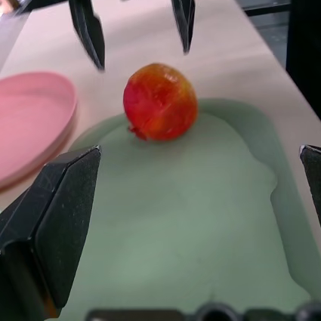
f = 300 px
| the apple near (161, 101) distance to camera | 24.6 centimetres. |
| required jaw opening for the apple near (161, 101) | 6.5 centimetres. |
